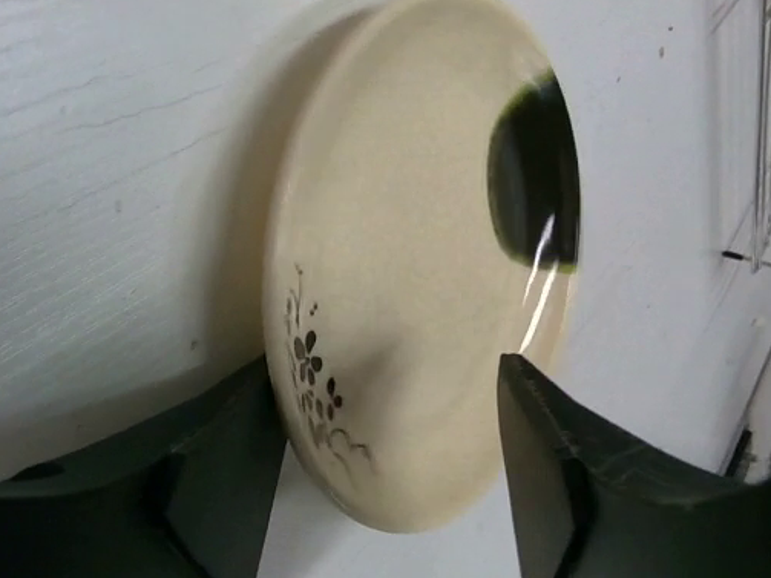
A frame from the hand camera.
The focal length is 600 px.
> Are the gripper fingertips closer than 20 mm to the tan plate @ (x=411, y=229)?
no
